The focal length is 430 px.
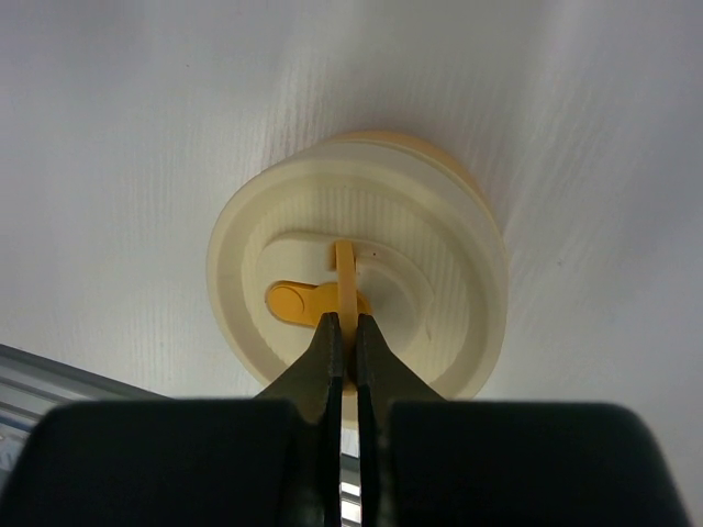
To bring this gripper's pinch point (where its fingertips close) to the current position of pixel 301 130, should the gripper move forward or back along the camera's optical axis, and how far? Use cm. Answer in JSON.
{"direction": "forward", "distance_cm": 5.2}

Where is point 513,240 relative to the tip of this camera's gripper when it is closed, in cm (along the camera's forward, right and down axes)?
(5.4, 7.6, -3.2)

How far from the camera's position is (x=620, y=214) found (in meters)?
0.189

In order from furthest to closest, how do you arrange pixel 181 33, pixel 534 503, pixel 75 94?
pixel 75 94, pixel 181 33, pixel 534 503

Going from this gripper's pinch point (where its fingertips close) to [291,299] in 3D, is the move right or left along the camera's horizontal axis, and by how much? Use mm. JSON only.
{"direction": "left", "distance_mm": 22}

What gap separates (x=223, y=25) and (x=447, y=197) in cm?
13.4

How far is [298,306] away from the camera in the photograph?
0.160 m

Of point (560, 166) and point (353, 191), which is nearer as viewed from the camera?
point (353, 191)

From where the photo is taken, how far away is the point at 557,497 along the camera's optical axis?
0.030 metres

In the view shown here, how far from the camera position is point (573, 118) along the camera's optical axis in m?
0.176

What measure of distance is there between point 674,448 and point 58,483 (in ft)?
0.973

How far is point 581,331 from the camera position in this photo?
0.216 metres

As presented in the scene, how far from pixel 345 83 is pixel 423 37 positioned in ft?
0.123

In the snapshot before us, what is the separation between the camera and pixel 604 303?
207 millimetres

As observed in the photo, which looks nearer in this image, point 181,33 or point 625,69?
point 625,69

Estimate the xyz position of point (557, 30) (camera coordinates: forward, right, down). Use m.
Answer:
(0.165, 0.078, -0.092)

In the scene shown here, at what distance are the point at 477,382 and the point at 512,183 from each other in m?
0.093

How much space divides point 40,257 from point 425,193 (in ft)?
0.853

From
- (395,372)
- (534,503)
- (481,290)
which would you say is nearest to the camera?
(534,503)

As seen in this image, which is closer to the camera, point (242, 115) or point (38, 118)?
point (242, 115)

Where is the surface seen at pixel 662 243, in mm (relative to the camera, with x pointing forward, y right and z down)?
(190, 137, -11)

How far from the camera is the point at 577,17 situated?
161 mm

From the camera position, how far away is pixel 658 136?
173 millimetres

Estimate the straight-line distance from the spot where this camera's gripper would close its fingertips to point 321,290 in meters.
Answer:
0.016

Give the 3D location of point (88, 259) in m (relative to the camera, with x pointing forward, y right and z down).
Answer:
(0.261, -0.164, -0.005)

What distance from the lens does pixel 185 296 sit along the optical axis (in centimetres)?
25.8
